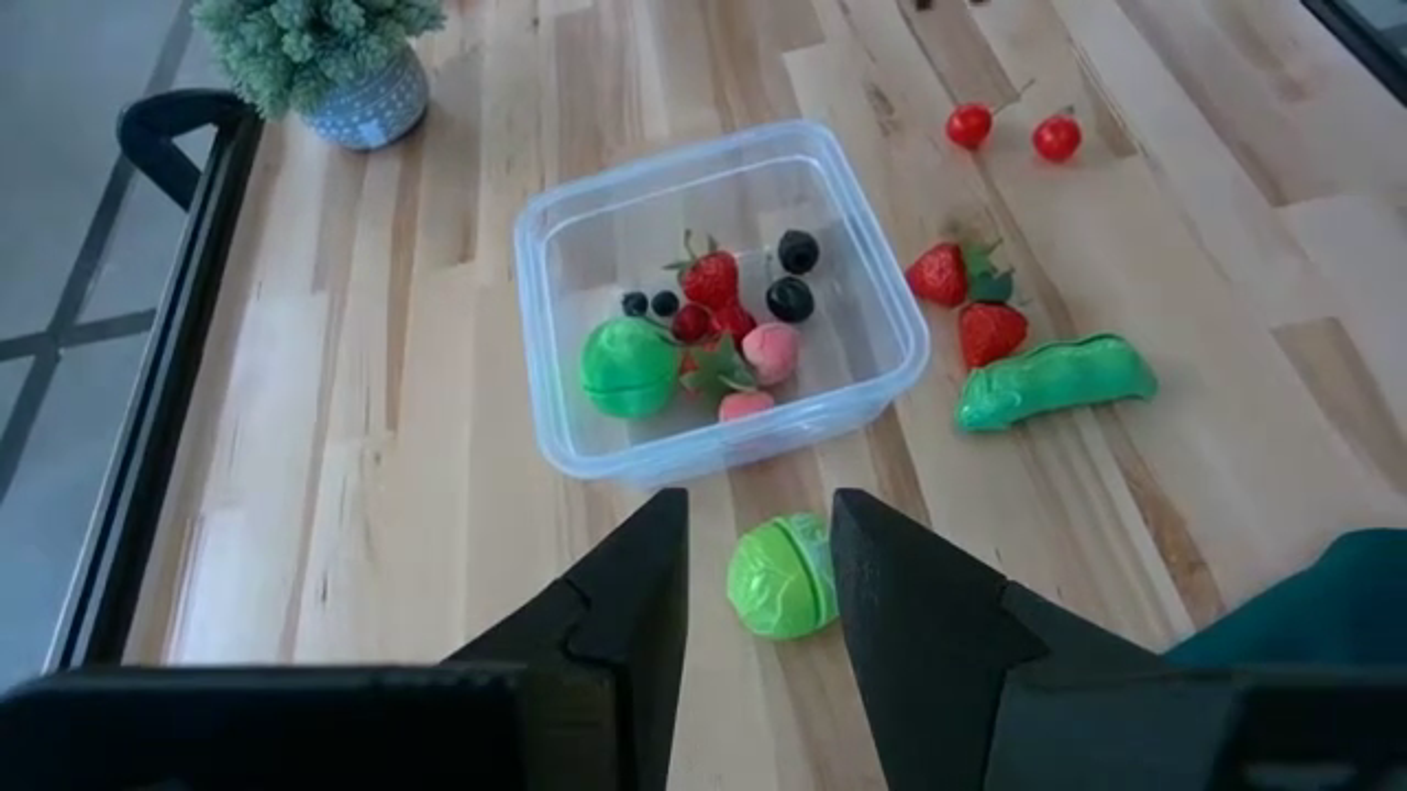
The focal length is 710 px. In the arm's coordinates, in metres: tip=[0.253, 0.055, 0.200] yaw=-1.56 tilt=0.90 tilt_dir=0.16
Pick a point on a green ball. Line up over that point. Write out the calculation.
Green ball: pixel (779, 576)
Spot straight below the gripper: (832, 717)
Offset right in the image ~ -0.016 m
Offset up in the image ~ 0.048 m
Image right, in the arm's axes = (cos(yaw), sin(yaw)) = (cos(-1.56), sin(-1.56)) = (0.011, -1.000)
Image up, in the arm's axes = (-sin(yaw), cos(yaw)) = (1.000, 0.011)
Move = offset right * image right + offset up * image up = -0.016 * (0.011, -1.000) + 0.048 * (1.000, 0.011) = (0.048, 0.017) m
New position = tip + move = (0.253, 0.055) + (0.048, 0.017) = (0.301, 0.072) m
Distance to move = sqrt(0.048**2 + 0.017**2) = 0.051 m
Already lined up (within 0.02 m)? 0.051 >= 0.02, so no
